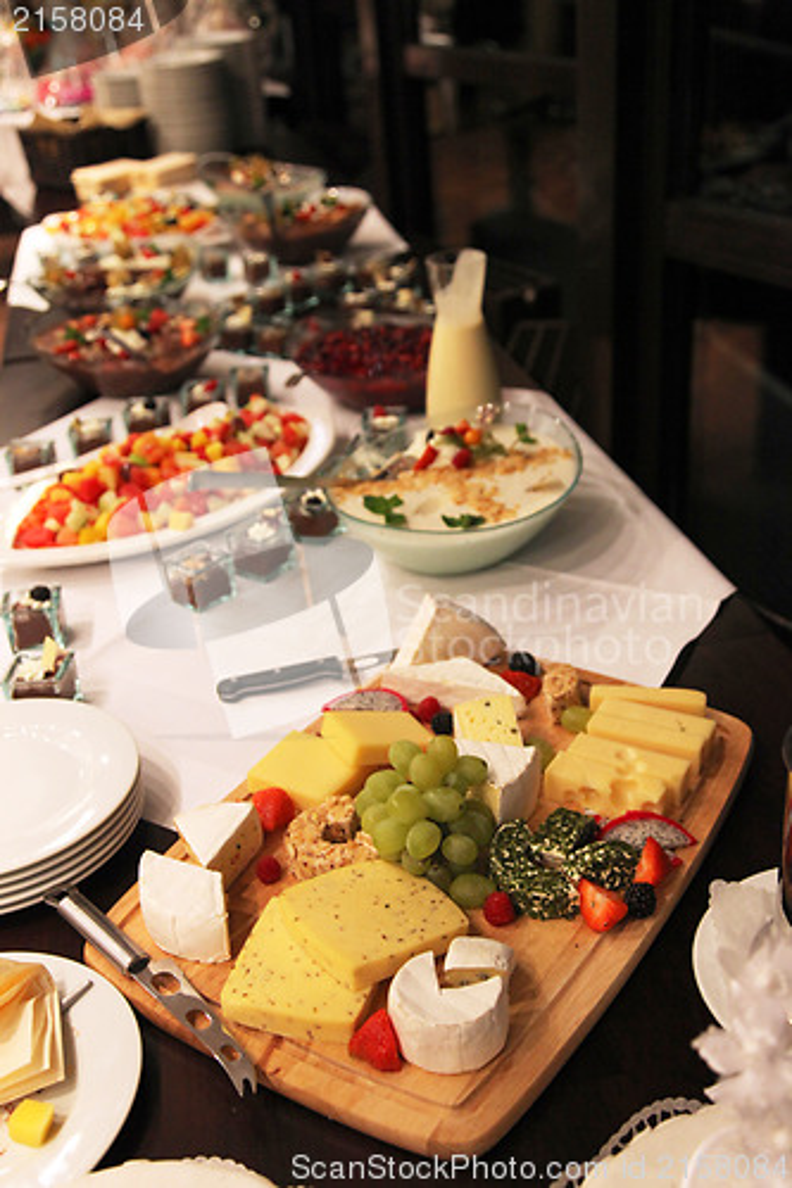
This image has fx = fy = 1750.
the cheese knife near [158, 984] width estimate (millimeters) ... 25
width of the serving tray near [538, 991] in scene (millimeters) ... 340
the cheese platter near [519, 944] camera distance (millimeters) ... 1137
real distance the glass bowl near [457, 538] to the block of yellow cheese near [369, 920] (millimeters) ... 491
distance the serving tray near [538, 991] to the cheese knife near [158, 984] (millimeters) ... 243
the cheese knife near [158, 984] depth (millimeters) ... 1123
